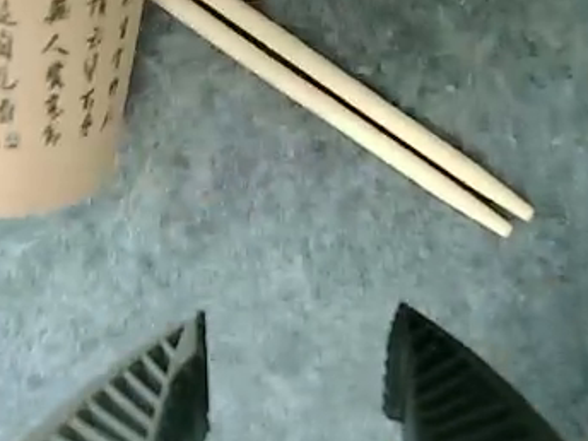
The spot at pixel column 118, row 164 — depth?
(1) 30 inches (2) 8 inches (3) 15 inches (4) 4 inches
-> 2
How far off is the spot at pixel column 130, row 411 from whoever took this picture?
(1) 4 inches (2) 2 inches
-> 1
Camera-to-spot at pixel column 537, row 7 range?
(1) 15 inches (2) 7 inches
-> 2
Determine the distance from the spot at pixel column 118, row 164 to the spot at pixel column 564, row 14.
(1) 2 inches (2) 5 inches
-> 2
